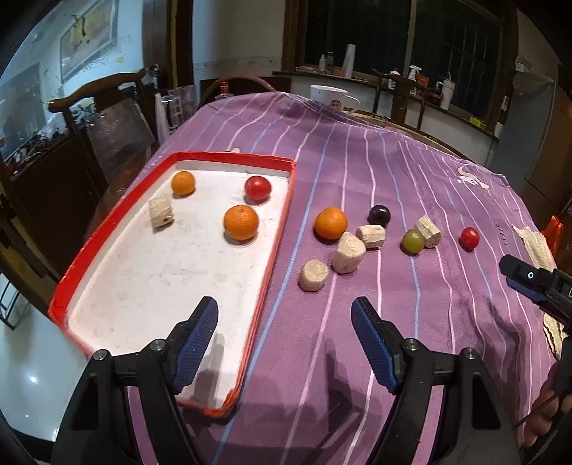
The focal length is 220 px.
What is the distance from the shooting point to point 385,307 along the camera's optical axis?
17.6 centimetres

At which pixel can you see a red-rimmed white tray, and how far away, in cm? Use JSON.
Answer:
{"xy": [107, 229], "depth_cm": 20.1}

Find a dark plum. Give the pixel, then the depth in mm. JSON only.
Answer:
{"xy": [379, 215], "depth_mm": 244}

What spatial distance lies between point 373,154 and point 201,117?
1.242 feet

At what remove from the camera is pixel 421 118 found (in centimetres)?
118.2

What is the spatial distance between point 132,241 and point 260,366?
198mm

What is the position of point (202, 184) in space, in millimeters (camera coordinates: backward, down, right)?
(-292, -81, -118)

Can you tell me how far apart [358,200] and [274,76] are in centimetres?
163.0

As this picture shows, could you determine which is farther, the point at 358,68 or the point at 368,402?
the point at 358,68

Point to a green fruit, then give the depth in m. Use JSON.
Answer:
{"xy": [413, 240], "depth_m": 0.215}

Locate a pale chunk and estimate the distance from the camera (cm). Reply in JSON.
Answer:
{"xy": [160, 211], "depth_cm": 21.5}

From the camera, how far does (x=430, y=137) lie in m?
0.748

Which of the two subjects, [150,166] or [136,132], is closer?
[150,166]

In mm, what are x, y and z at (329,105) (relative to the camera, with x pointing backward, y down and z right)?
(-487, -353, 116)

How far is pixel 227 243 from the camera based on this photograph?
220 millimetres

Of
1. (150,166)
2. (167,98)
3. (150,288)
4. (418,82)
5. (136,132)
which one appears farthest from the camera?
(418,82)

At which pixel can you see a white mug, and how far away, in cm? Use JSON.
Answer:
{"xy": [328, 97], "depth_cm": 47.2}

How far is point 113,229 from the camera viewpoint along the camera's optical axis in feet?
0.685

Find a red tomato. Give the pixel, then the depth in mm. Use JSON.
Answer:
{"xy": [256, 188], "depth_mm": 251}

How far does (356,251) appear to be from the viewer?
0.186m

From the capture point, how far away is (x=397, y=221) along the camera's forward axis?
26.1 cm

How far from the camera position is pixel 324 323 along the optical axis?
167 mm

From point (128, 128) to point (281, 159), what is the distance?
2.034 feet
